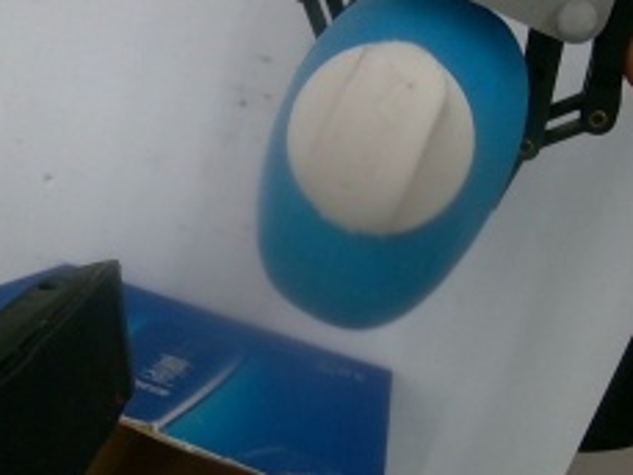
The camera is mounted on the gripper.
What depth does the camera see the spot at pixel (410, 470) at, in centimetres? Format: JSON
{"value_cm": 42.5}
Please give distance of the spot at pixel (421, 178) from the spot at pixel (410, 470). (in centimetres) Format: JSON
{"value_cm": 36.0}
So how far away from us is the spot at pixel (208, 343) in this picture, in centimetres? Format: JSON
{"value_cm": 37.0}
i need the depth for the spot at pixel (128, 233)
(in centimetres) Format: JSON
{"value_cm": 42.3}
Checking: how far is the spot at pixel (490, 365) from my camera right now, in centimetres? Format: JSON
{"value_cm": 40.4}
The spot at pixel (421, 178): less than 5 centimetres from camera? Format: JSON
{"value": false}
